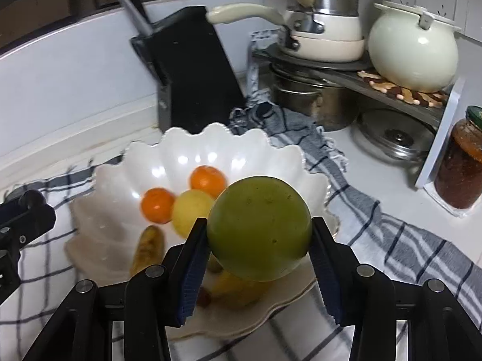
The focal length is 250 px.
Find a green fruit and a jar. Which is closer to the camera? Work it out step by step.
Green fruit: at (258, 230), depth ≈ 9.4 cm
Jar: at (463, 185), depth ≈ 27.7 cm
Depths: 9.4 < 27.7
Answer: green fruit
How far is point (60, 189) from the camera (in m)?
0.330
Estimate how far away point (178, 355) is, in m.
0.168
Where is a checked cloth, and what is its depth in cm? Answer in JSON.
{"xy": [294, 360], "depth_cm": 16.8}
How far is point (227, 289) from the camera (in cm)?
18.7
